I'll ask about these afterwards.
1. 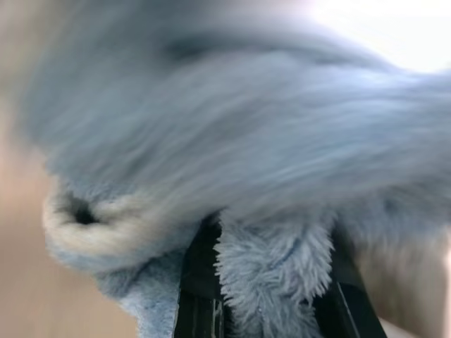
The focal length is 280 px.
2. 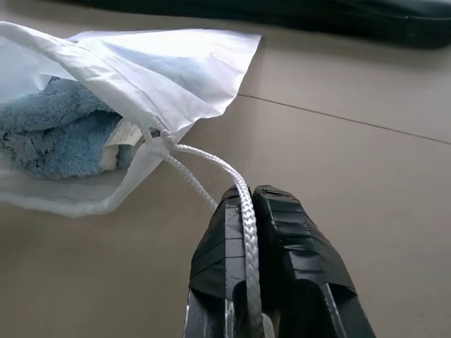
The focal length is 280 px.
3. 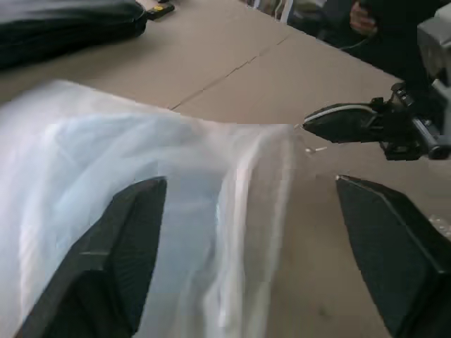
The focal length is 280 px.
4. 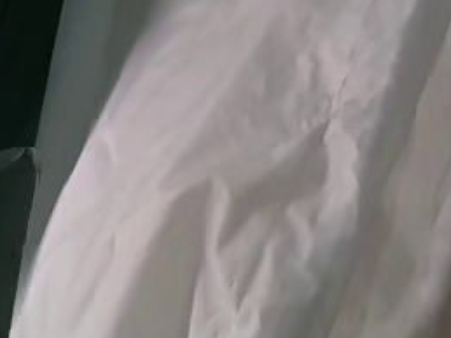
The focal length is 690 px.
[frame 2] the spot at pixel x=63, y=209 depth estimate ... 163 millimeters
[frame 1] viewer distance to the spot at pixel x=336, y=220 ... 64 millimeters
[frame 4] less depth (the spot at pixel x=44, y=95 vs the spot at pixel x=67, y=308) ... the spot at pixel x=67, y=308
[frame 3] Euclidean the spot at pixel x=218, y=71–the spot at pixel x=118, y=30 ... 145 millimeters
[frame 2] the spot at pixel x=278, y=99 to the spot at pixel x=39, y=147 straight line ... 178 millimeters
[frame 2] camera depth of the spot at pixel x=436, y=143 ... 196 millimeters
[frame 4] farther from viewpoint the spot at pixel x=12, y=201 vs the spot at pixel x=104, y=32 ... the spot at pixel x=104, y=32
